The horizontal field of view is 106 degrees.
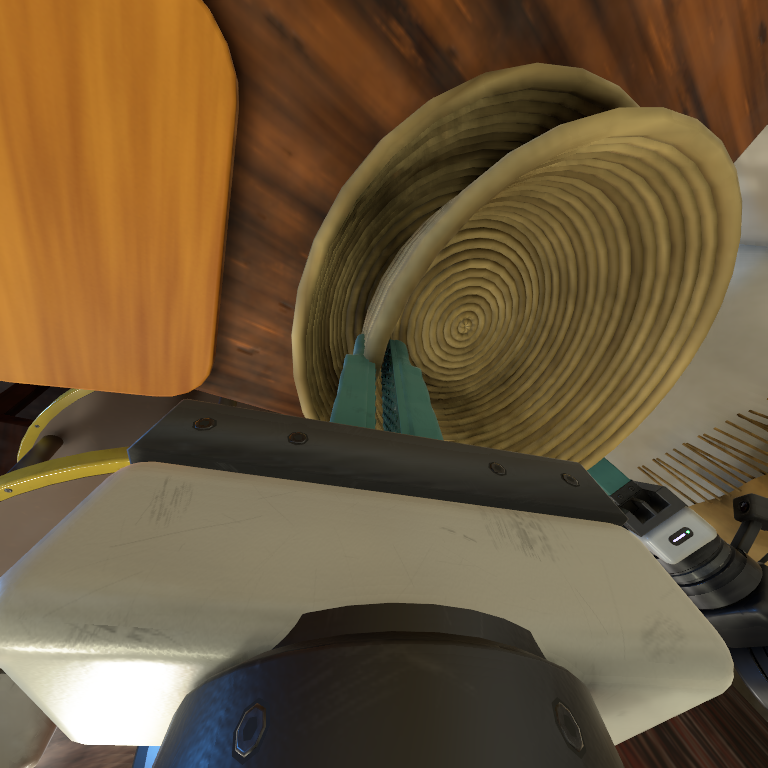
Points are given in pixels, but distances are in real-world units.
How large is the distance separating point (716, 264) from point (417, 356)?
0.717 ft

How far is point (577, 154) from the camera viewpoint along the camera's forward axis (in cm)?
14.6

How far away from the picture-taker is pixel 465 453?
77mm

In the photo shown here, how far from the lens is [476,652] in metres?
0.032

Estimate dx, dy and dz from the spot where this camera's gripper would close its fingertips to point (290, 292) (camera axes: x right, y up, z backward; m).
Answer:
(-0.078, 0.061, -0.067)

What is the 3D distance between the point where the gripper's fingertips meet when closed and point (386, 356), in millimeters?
13

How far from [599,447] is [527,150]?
0.264 meters

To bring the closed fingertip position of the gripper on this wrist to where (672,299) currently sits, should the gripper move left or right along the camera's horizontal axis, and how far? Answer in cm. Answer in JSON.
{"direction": "right", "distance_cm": 22.8}

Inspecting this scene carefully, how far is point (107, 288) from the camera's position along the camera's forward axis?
0.656 ft

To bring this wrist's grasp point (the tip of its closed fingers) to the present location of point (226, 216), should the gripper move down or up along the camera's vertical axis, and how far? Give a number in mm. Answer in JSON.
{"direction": "up", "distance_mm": 98}

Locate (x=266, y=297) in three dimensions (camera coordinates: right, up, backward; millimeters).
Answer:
(-101, 74, -248)

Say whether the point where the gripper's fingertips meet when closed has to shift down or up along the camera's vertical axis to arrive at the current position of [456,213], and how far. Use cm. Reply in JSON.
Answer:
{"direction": "up", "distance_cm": 5.2}

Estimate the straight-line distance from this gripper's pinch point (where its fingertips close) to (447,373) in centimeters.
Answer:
14.9

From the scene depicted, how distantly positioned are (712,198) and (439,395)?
23.7 centimetres

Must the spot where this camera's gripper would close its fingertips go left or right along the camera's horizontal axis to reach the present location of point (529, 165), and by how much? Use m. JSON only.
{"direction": "right", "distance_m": 0.063}

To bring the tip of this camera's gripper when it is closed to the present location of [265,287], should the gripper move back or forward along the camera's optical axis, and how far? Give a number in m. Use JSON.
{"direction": "forward", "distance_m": 0.059}

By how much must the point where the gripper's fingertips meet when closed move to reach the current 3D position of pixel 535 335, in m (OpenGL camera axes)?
(0.173, 0.036, -0.139)

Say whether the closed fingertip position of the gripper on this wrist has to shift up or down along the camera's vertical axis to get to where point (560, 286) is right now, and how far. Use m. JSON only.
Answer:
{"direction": "up", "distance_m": 0.078}

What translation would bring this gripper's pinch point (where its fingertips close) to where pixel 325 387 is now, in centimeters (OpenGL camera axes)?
(-4.7, -2.2, -6.4)

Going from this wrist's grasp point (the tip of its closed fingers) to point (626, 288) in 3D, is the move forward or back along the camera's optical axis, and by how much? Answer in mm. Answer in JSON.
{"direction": "forward", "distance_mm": 61}
